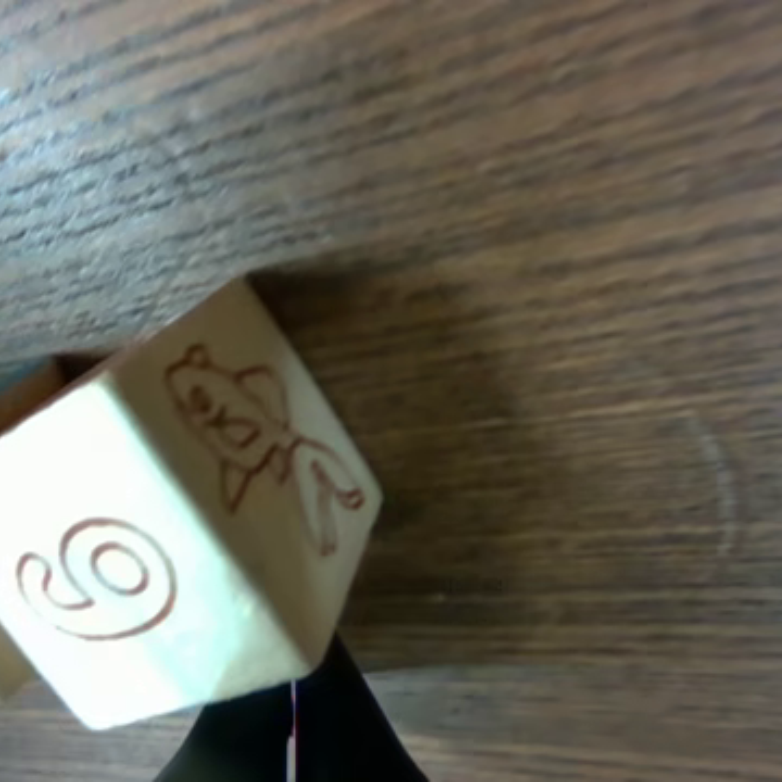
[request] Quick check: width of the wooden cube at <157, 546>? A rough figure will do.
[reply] 39mm.
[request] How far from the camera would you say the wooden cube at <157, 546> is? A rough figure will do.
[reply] 58mm.
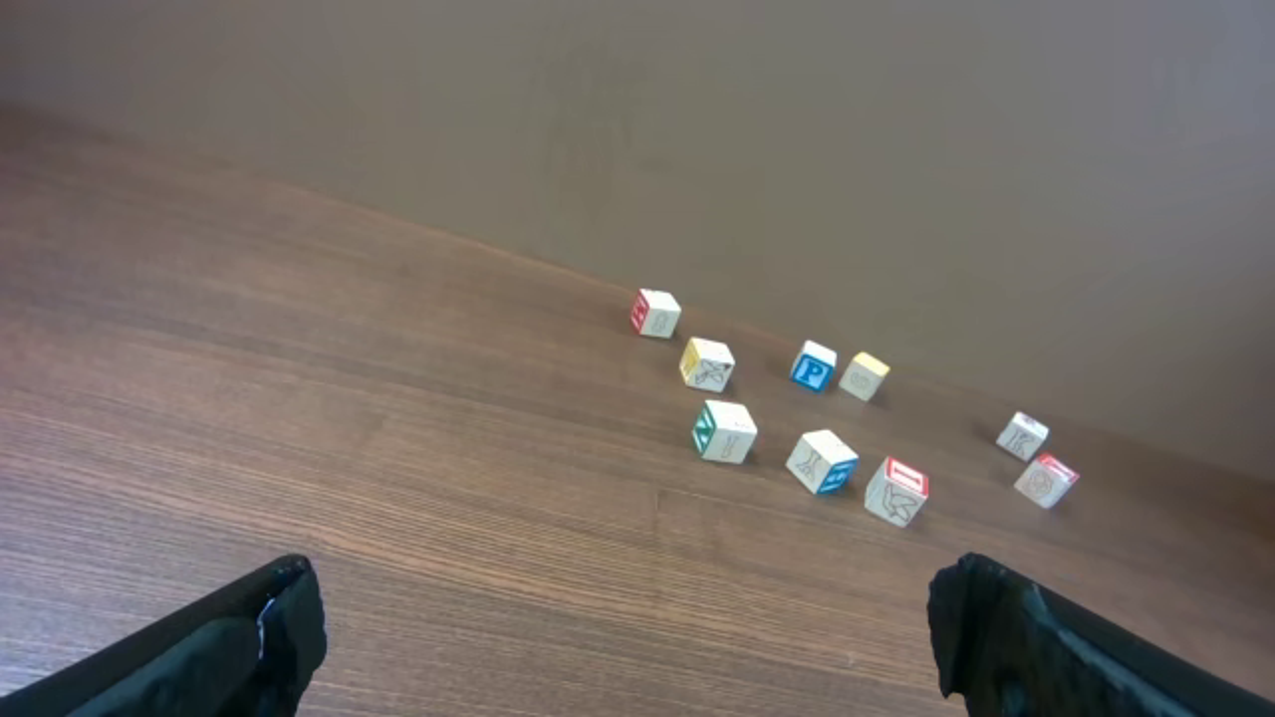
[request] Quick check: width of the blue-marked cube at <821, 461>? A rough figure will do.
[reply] 44mm.
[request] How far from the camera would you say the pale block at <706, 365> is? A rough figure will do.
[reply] 498mm.
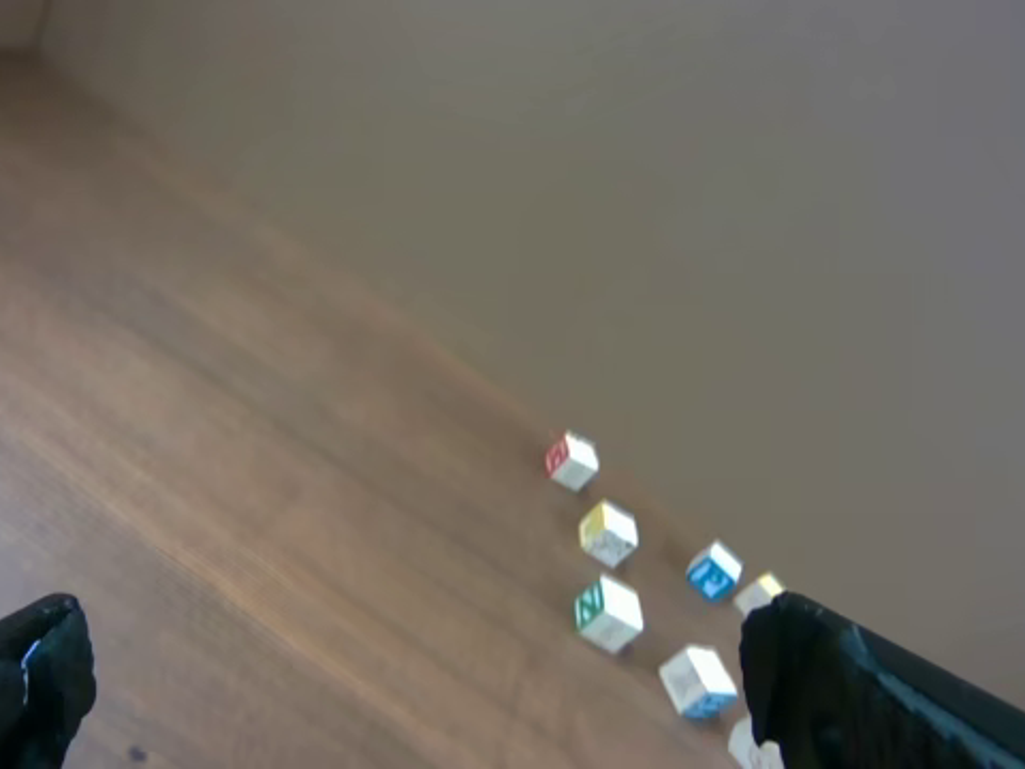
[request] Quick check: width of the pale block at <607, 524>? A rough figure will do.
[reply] 42mm.
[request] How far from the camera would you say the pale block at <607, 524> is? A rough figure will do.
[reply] 513mm.
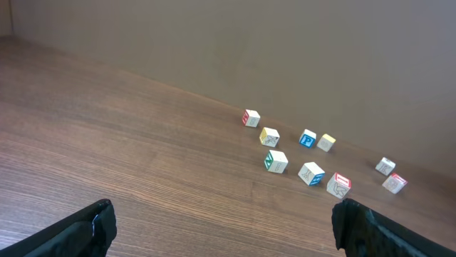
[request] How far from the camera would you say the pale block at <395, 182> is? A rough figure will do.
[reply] 505mm.
